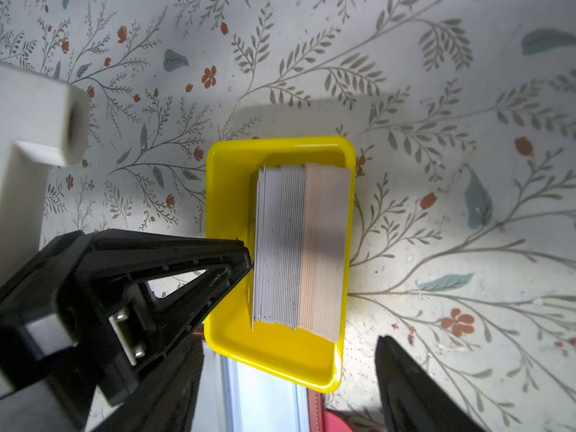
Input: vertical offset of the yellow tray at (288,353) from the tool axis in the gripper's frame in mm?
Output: down 58 millimeters
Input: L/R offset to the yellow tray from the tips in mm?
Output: left 3 millimeters
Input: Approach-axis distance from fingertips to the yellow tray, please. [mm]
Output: 39 millimeters
